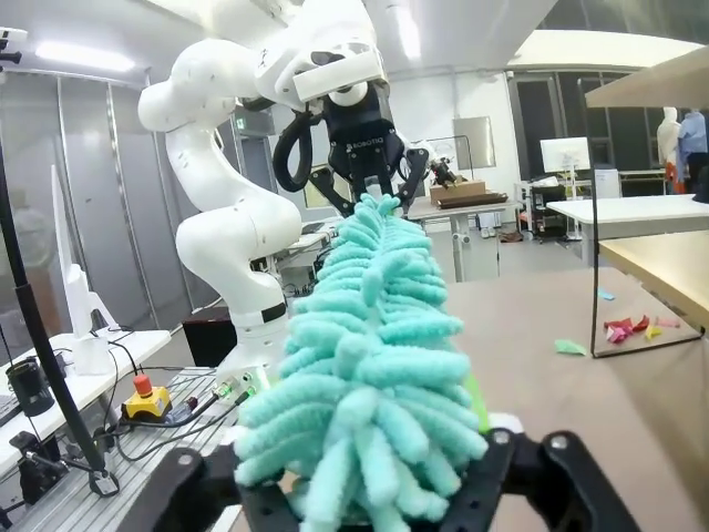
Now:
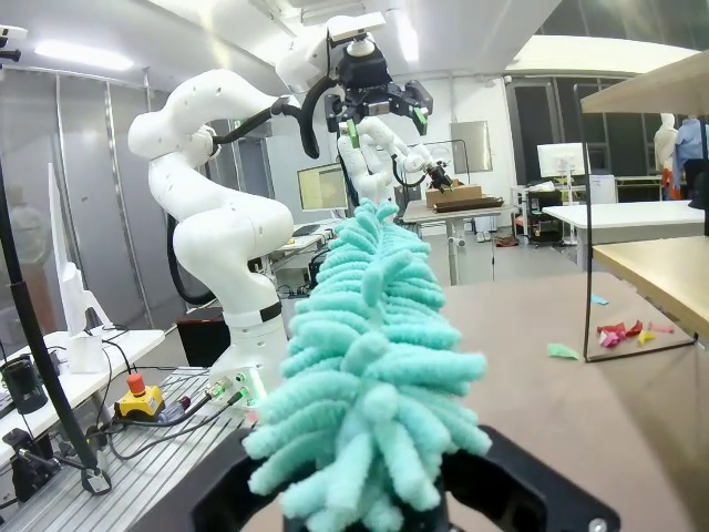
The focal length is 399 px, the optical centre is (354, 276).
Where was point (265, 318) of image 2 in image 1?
[267, 319]
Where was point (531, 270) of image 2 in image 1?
[536, 266]
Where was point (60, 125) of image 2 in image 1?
[62, 127]
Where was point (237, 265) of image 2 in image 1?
[240, 265]
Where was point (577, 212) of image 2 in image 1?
[581, 207]
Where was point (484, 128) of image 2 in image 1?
[487, 123]
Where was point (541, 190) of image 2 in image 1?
[544, 185]
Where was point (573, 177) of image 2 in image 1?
[576, 172]
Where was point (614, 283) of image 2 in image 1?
[619, 278]
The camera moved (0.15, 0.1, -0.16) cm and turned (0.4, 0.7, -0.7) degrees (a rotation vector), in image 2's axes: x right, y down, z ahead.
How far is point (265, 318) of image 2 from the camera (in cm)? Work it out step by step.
Same point in image 1: (267, 319)
Lens distortion: small
Corrected for the turn = (267, 319) rotated by (-0.4, -0.7, 0.7) degrees = (261, 321)
Parallax in x = 261 − 265 = -4 px, too small to triangulate
Estimated depth ≈ 74.1 cm
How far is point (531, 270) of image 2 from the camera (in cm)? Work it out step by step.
Same point in image 1: (536, 266)
Lens distortion: too large to triangulate
Estimated depth ≈ 385.7 cm
